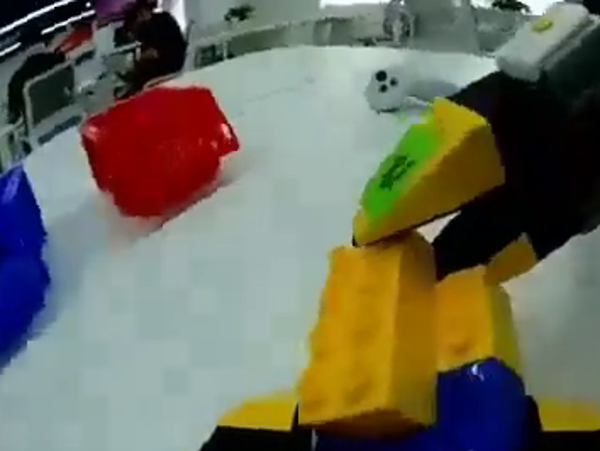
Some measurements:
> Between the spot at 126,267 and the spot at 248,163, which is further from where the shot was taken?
The spot at 248,163 is more distant.
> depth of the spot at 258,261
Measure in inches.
That's 8.5 inches.
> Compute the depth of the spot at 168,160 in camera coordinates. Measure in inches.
About 10.9 inches.
